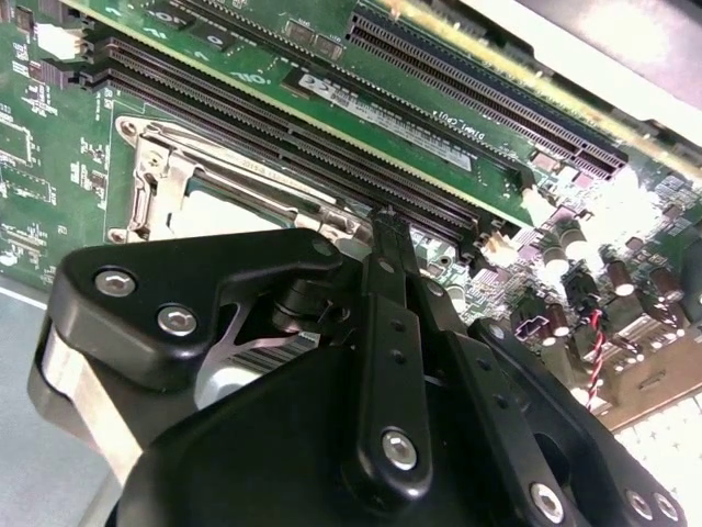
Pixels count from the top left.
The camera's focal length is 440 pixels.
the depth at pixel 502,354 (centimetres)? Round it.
11 centimetres, roughly.

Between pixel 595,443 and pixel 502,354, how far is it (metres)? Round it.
That's roughly 0.03 metres.

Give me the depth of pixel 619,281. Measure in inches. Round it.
It's roughly 6 inches from the lens.

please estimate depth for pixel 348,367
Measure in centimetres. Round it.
9 centimetres or so.

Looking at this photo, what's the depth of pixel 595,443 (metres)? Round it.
It's roughly 0.09 metres from the lens.

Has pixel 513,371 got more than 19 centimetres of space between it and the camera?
no

